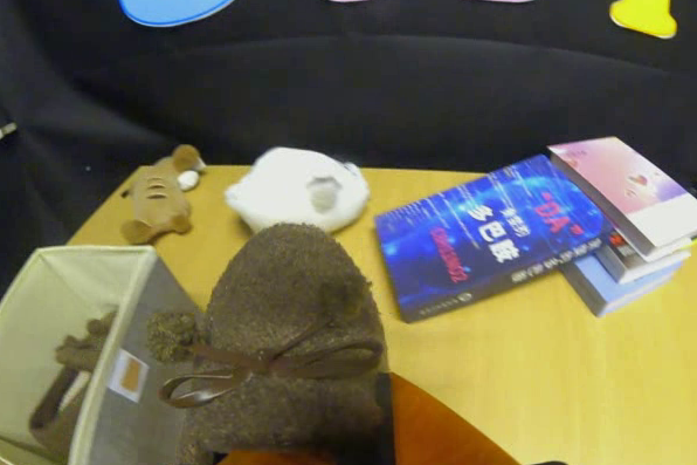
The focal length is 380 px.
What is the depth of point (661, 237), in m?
0.370
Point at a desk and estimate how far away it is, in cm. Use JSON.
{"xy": [608, 396], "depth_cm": 31.4}
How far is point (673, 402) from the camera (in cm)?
28.4
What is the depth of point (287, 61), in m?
0.622
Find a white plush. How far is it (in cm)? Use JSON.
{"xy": [299, 190], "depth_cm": 48.0}
